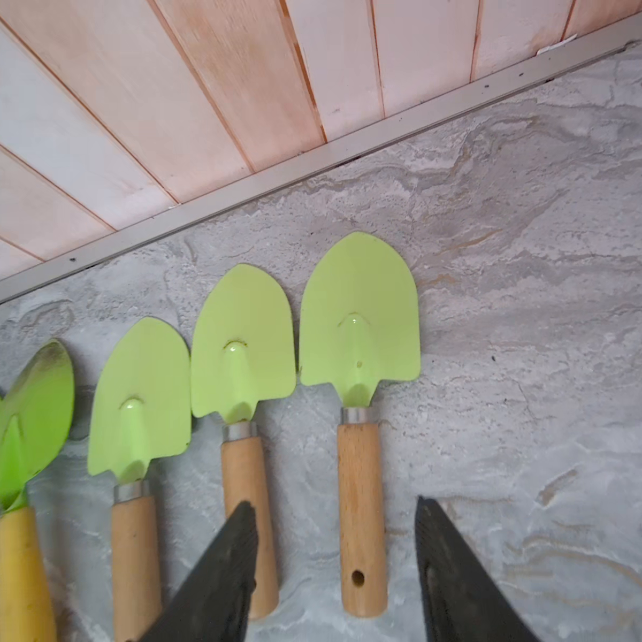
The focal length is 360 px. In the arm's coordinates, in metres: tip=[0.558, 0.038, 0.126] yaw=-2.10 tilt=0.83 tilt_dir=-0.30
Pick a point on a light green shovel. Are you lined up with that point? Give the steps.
Light green shovel: pixel (359, 316)
Spot straight below the gripper: (390, 487)
Offset right in the picture ≈ -0.013 m
Offset up in the picture ≈ 0.085 m
Picture right, in the arm's axes = (cos(yaw), sin(yaw)) = (cos(-2.10), sin(-2.10)) = (-0.505, -0.863)
Picture up, in the arm's axes = (-sin(yaw), cos(yaw)) = (0.863, -0.505)
Move = offset right × picture right + offset up × picture up = -0.013 × (-0.505, -0.863) + 0.085 × (0.863, -0.505) = (0.080, -0.032) m
Goal = tip + move = (0.558, 0.038) + (0.080, -0.032) = (0.638, 0.006) m
Distance to move = √(0.080² + (-0.032)²) = 0.086 m
Lined up (within 0.02 m)? 0.086 ≥ 0.02, so no
